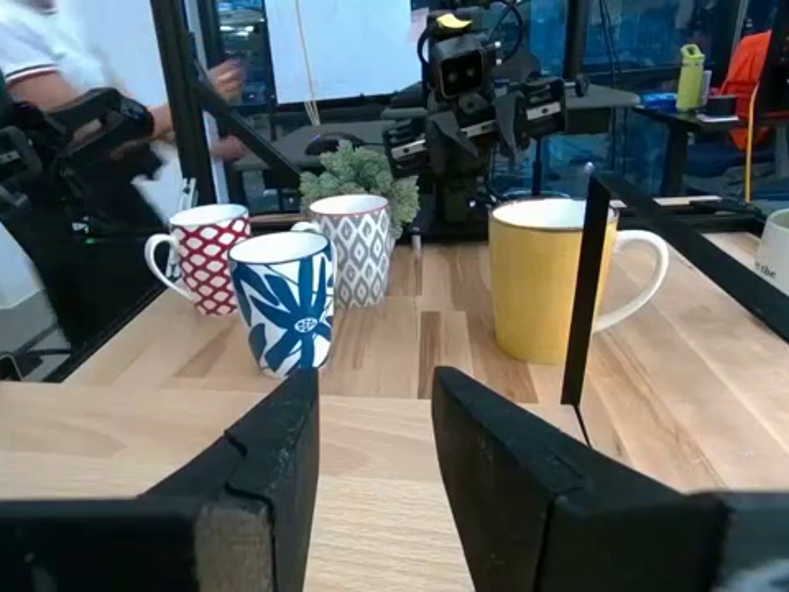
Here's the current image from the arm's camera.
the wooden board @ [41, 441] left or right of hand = left
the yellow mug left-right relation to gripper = right
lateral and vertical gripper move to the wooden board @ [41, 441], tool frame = left 0.18 m; down 0.14 m
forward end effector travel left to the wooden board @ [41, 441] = 0.17 m
